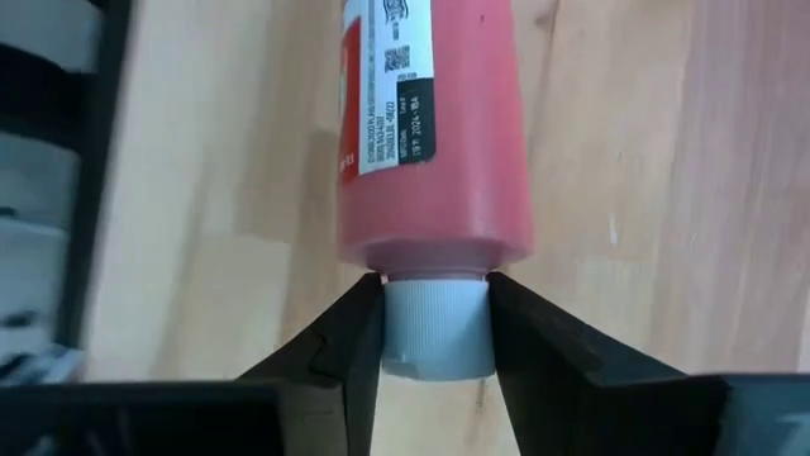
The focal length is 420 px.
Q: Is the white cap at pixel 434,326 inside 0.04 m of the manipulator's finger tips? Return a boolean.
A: true
